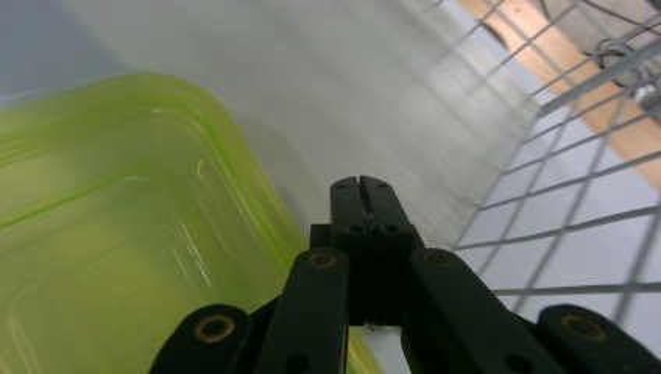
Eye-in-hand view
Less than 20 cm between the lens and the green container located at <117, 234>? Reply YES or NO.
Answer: YES
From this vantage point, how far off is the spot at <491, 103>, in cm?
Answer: 18.4
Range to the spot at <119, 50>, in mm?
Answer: 131
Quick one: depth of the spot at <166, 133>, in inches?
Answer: 5.5
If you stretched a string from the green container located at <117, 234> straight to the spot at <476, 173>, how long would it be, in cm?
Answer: 15.7
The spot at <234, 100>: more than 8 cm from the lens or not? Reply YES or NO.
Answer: YES
